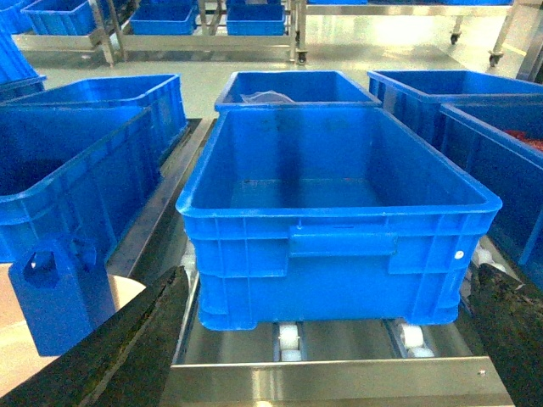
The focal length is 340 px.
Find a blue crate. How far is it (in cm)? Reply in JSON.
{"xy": [323, 214], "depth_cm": 32.1}
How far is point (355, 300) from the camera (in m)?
0.382
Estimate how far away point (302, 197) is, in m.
0.716
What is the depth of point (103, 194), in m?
0.514
